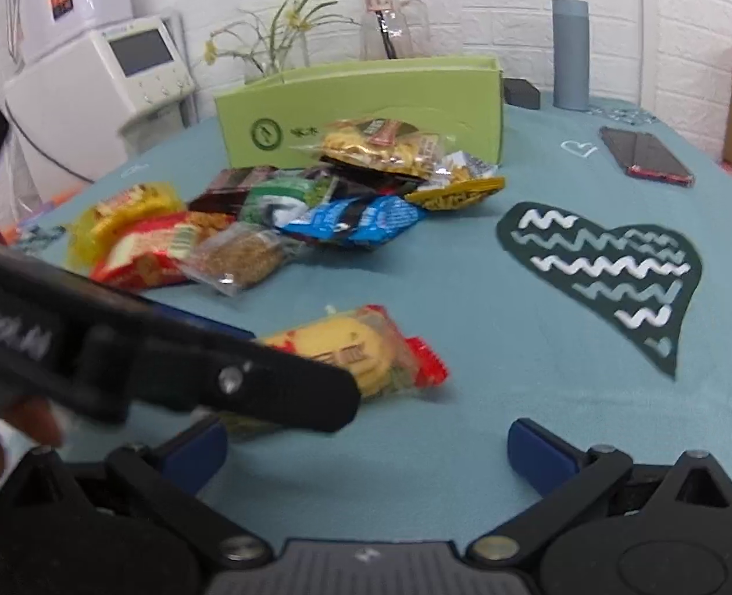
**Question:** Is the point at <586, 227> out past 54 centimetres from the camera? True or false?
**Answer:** False

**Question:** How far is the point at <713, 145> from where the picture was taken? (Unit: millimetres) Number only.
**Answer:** 641

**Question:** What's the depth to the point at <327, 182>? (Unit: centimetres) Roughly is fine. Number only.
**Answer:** 30

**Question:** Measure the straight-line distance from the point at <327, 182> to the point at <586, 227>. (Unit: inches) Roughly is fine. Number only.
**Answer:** 7

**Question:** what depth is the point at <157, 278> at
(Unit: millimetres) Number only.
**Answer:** 268

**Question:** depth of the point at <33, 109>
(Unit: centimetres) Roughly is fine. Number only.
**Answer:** 73

